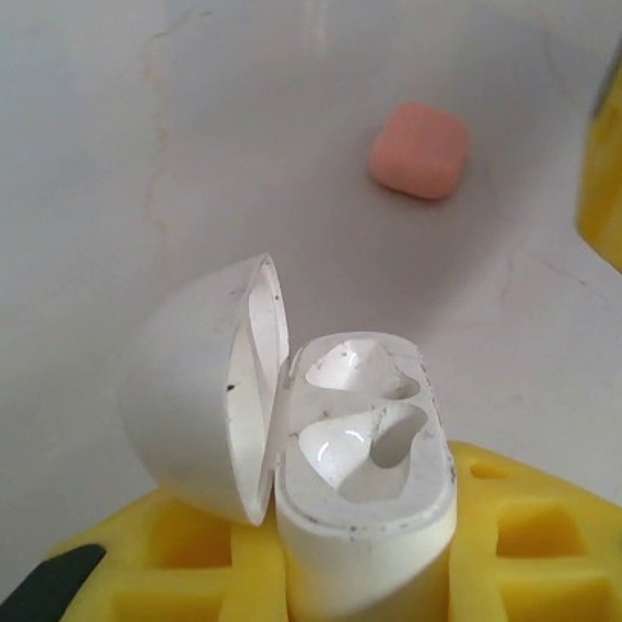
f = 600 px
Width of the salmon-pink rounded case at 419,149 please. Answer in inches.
1.8 in.
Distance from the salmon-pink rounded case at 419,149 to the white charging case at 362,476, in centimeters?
23.6 cm.
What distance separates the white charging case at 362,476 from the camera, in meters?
0.069 m.
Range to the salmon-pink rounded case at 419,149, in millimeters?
291 mm.
